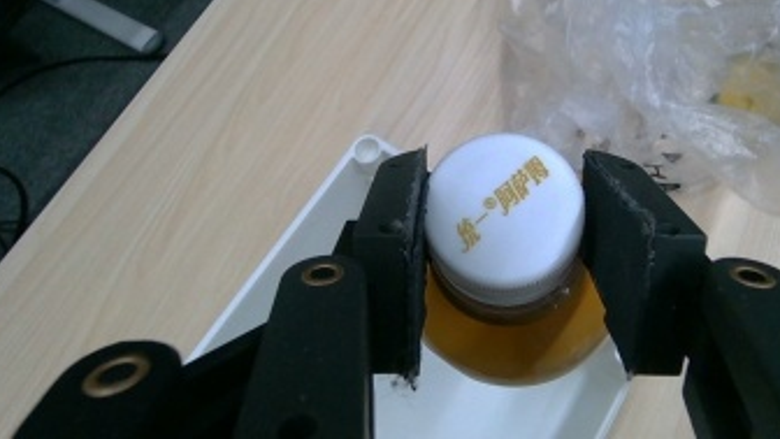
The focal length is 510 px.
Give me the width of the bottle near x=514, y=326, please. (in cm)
approx. 2.7 cm
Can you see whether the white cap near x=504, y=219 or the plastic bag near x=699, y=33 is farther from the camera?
the plastic bag
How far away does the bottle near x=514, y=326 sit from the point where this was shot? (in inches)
approx. 4.0 in
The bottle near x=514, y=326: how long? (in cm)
approx. 5.3 cm
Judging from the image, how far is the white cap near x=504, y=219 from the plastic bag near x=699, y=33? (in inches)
approx. 10.5 in
